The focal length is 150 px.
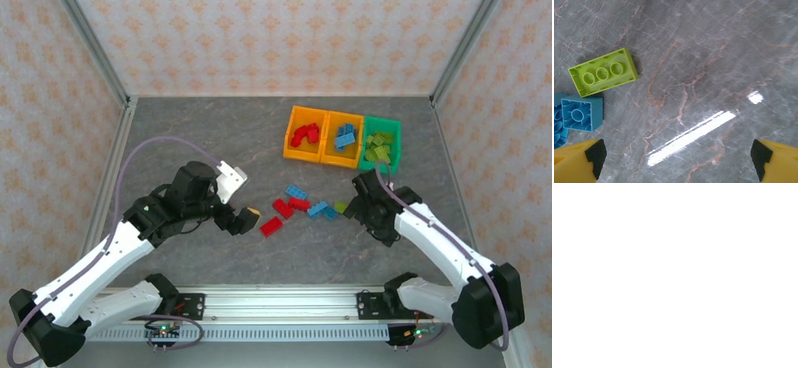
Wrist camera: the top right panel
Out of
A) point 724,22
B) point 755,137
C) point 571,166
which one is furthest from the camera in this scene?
point 755,137

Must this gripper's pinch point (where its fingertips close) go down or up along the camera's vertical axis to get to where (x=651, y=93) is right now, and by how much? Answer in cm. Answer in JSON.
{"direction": "up", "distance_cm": 3.2}

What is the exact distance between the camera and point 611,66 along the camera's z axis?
14.3 centimetres

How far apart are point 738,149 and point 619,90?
0.146 metres

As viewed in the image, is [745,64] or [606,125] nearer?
[745,64]

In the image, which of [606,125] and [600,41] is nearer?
[600,41]

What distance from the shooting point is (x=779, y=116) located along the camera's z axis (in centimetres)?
15.1

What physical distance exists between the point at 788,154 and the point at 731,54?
9.7cm

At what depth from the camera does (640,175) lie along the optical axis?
0.603ft

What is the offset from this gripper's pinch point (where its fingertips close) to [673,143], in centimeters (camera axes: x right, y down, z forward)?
(-0.5, 2.6, 7.6)

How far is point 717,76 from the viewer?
0.148m

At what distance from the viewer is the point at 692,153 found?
170 mm

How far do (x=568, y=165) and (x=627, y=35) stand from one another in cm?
12.2

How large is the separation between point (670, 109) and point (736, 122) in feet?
0.234

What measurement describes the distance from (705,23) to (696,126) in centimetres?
10.4

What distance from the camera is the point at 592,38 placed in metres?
0.153

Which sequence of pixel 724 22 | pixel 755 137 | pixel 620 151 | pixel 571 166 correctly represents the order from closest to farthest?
1. pixel 571 166
2. pixel 724 22
3. pixel 755 137
4. pixel 620 151

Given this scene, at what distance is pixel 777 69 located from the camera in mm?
141

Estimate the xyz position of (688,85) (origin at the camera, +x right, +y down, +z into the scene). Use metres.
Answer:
(0.011, -0.005, 0.153)

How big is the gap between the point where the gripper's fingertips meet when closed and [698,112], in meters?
0.069

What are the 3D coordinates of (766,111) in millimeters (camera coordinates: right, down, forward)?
(91, 22, 151)

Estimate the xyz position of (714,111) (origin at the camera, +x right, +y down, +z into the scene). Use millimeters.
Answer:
(39, 22, 156)

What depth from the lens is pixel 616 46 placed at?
0.152 m

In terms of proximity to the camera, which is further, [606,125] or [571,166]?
[606,125]

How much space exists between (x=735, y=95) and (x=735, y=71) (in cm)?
2.4

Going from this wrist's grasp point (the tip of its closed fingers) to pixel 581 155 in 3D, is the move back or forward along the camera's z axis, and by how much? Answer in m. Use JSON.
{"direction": "back", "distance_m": 0.022}

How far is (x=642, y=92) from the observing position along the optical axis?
160 millimetres
